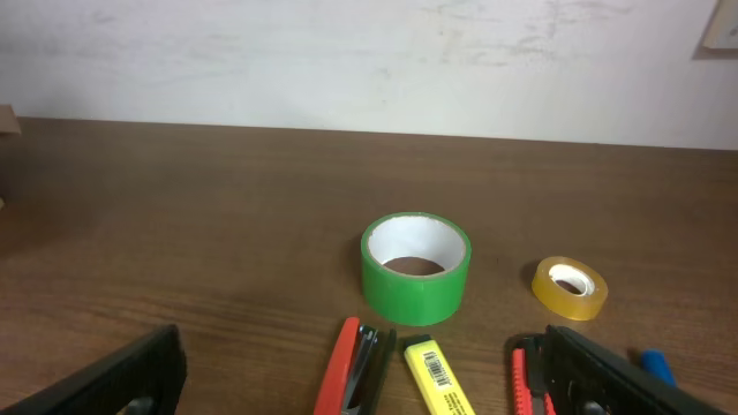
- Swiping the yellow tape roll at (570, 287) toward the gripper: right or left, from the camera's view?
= left
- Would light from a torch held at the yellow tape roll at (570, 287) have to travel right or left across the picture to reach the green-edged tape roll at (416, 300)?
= left
